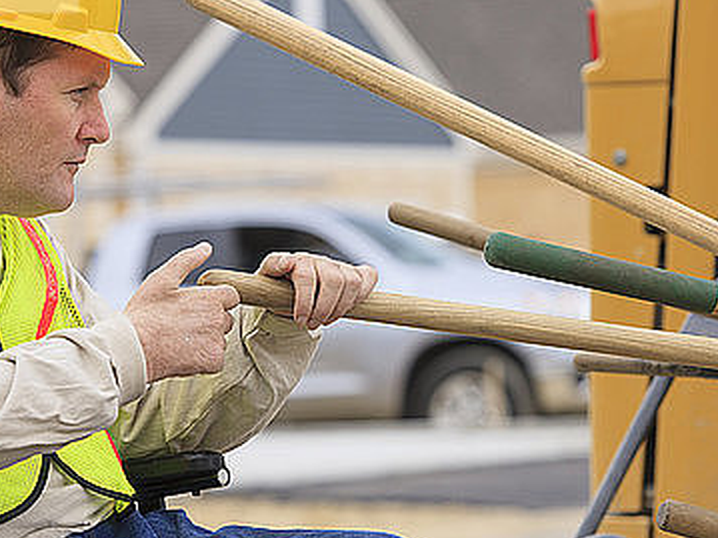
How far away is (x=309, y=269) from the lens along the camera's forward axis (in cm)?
447

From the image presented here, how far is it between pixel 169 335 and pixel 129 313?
2.7 inches

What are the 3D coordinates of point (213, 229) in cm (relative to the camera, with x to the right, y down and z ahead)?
(-108, -30, 2169)

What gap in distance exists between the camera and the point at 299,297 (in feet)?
14.6

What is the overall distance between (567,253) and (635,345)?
18 centimetres

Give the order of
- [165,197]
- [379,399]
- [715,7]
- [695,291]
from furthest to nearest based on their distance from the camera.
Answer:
[165,197]
[379,399]
[715,7]
[695,291]

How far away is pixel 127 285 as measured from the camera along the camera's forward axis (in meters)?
20.4

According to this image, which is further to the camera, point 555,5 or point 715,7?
point 555,5

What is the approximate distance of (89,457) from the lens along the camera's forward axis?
4.63 meters

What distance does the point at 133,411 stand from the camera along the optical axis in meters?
5.09

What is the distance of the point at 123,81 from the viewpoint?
3993 cm

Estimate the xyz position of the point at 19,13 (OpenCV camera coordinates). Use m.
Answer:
(-0.49, -0.37, 4.24)

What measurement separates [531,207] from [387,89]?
4534cm

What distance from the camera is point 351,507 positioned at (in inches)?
620

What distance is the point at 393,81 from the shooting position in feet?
14.2

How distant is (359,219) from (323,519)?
689 cm

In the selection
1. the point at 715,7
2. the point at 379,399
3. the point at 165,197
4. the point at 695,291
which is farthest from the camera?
the point at 165,197

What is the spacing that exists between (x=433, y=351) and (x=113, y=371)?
17.2 m

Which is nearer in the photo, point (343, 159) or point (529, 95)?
point (343, 159)

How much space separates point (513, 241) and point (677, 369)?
1.45 m

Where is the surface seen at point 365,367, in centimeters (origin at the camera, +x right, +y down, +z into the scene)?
(4, 70, 2088)

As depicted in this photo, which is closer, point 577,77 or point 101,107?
point 101,107

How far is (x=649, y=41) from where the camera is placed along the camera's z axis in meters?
6.84
